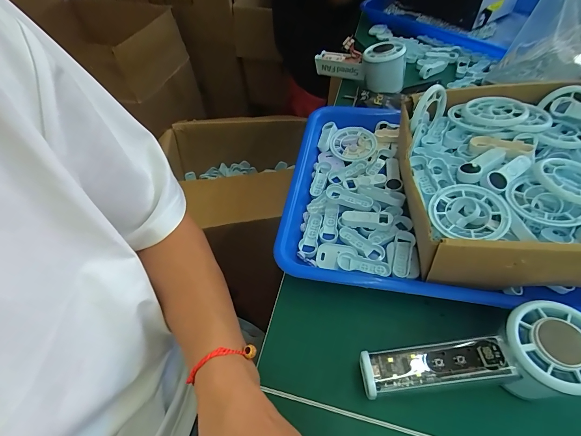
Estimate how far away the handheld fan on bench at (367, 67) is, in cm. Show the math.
Endpoints: (315, 63), (405, 68)
Real size ≈ 13.8 cm
Apparent size = sqrt((405 - 315)^2 + (68 - 63)^2) = 90 px
Focal length ≈ 310 px
Distance from the camera = focal length * real size / apparent size = 310 * 13.8 / 90 = 47.5 cm
